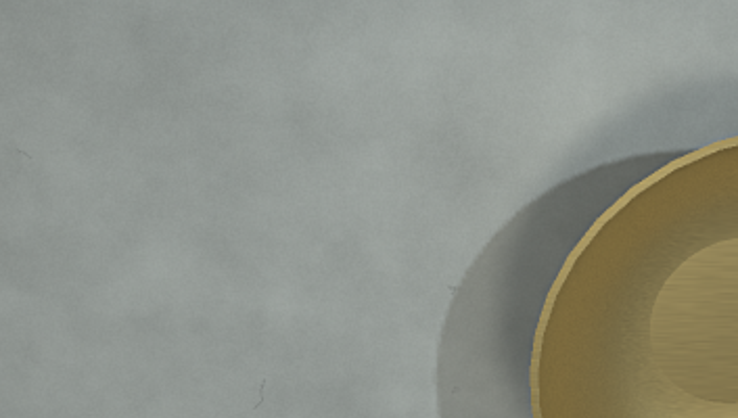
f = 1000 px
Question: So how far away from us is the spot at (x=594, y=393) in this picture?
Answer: 0.387 m

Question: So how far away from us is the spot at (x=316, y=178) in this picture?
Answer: 0.386 m

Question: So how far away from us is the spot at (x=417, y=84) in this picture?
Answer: 0.374 m

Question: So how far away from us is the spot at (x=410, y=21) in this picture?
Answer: 0.368 m

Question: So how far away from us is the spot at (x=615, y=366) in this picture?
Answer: 0.393 m

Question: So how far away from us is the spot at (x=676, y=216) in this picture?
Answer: 0.372 m

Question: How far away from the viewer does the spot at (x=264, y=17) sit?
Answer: 0.370 m

